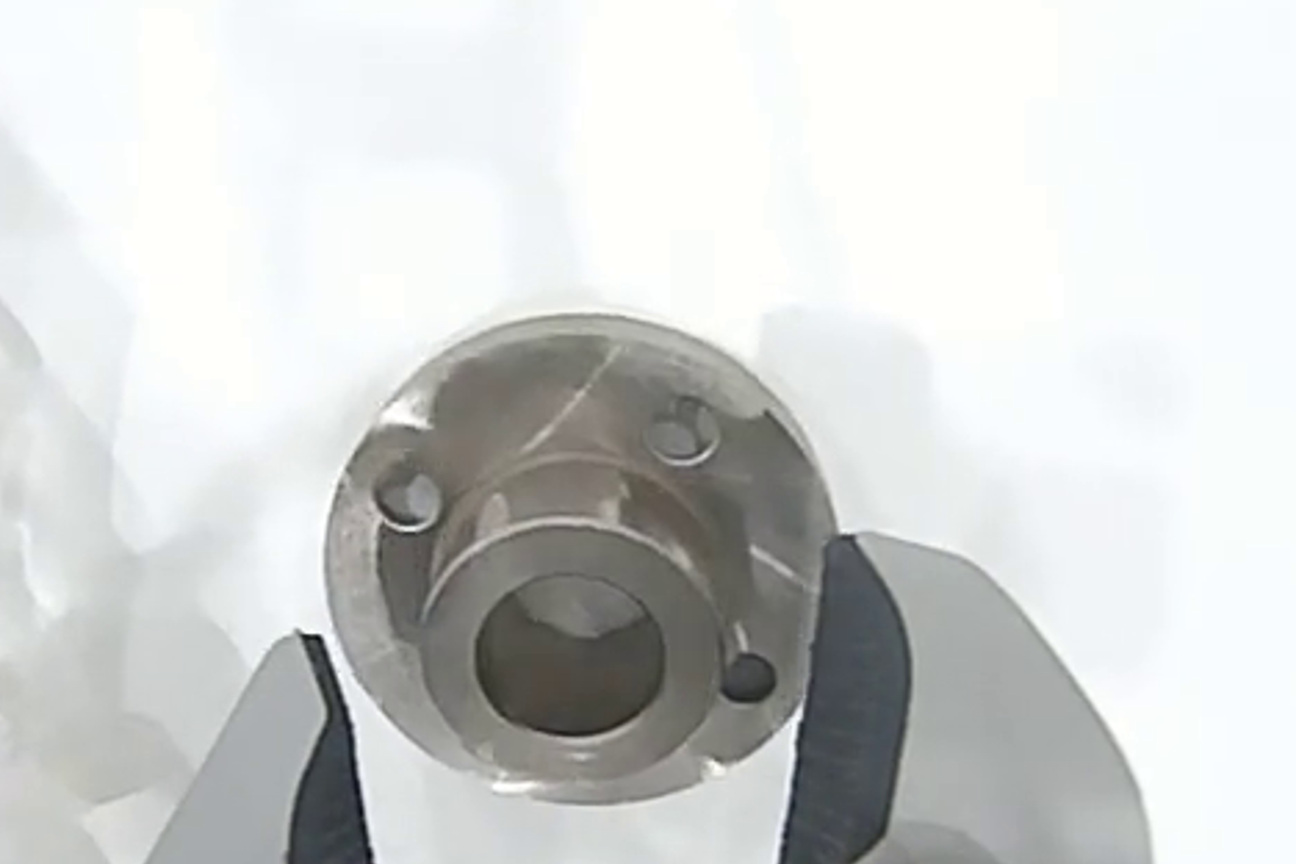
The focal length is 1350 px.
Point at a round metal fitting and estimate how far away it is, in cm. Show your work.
Position in the image: (577, 527)
Edges: (528, 789), (620, 319)
Apparent size = √((620 − 528)² + (789 − 319)²) = 479 px
Physical size ≈ 5.2 cm
Depth = focal length × physical size ÷ apparent size = 1350 × 5.2 ÷ 479 = 14.7 cm
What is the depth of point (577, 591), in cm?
14.1
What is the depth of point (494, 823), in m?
0.171
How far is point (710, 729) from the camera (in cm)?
14.5
